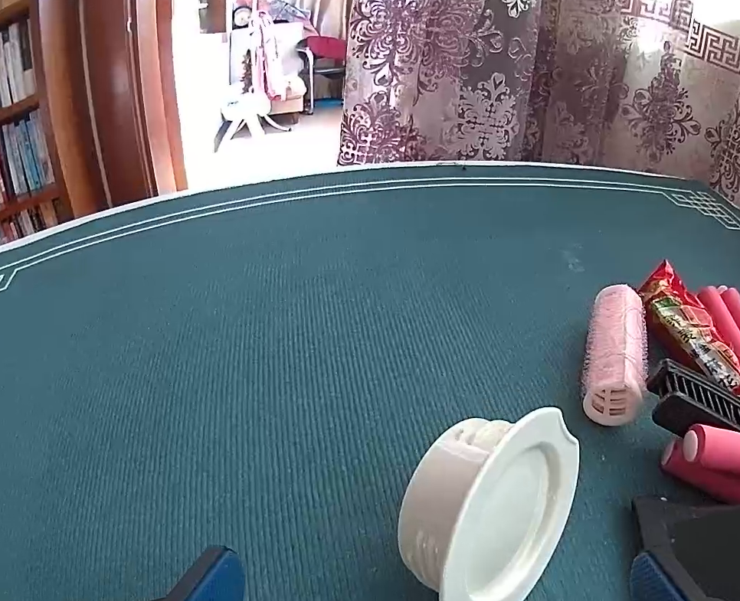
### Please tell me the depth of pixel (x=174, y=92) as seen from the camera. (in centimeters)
Approximately 195.5 centimeters.

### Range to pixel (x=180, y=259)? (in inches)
10.6 inches.

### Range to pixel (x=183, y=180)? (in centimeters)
Maybe 222.4 centimeters.

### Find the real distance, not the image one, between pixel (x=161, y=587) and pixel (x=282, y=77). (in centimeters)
Somewhere around 382.2 centimeters.

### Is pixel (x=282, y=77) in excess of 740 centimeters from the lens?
no

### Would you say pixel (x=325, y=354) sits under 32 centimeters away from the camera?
yes

